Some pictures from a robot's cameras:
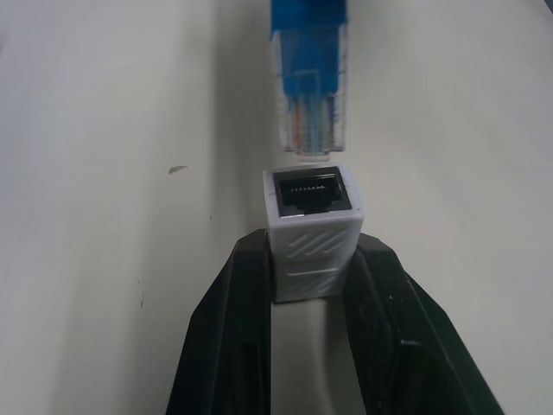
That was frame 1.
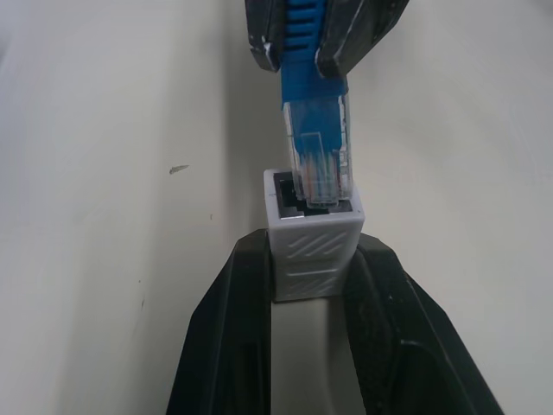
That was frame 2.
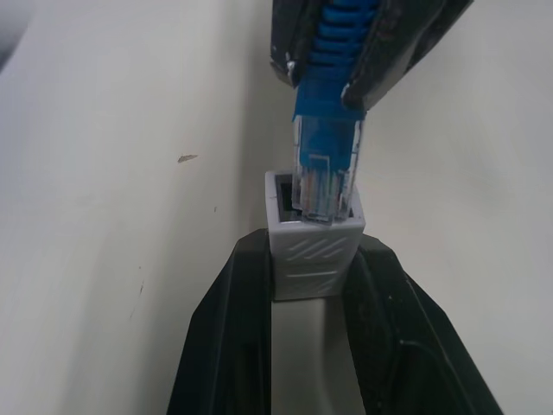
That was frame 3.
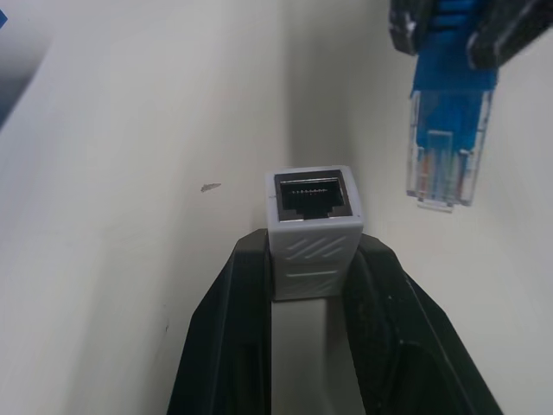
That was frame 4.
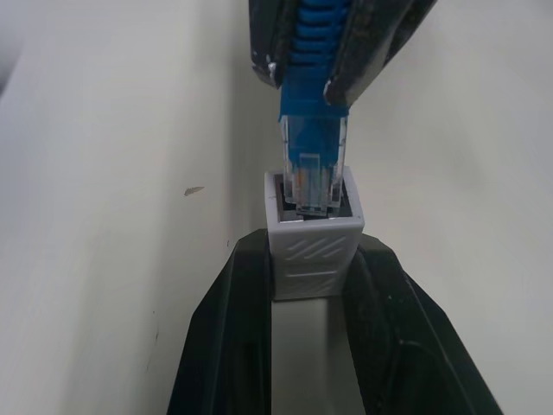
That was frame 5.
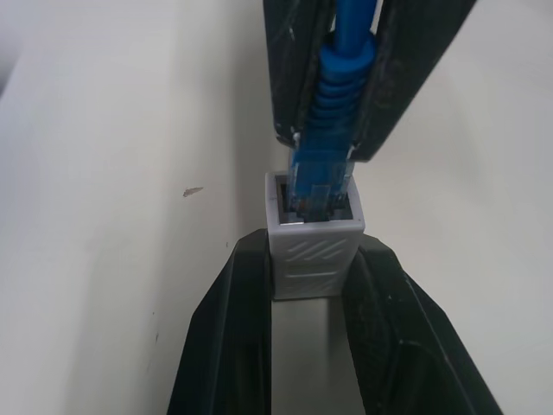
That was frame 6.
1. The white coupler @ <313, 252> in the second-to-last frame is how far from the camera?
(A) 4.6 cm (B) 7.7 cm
(B)
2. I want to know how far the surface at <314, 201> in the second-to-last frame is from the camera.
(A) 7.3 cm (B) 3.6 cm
(A)
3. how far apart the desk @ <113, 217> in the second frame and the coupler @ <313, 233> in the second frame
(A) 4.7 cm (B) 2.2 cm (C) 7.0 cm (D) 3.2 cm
(C)
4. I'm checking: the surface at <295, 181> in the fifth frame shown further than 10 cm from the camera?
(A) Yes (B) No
(B)
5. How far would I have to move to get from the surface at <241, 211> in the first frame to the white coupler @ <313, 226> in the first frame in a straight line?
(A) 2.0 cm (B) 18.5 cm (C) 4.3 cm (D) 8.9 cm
(C)
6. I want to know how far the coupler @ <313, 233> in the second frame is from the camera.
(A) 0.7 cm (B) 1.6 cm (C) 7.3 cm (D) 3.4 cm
(C)
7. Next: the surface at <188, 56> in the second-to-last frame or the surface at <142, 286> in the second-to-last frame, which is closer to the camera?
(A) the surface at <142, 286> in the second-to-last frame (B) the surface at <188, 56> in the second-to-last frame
(A)
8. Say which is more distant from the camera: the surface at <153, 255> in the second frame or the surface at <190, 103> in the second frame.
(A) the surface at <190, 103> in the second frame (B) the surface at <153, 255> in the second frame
(A)
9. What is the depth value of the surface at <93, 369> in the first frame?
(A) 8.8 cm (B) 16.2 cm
(A)
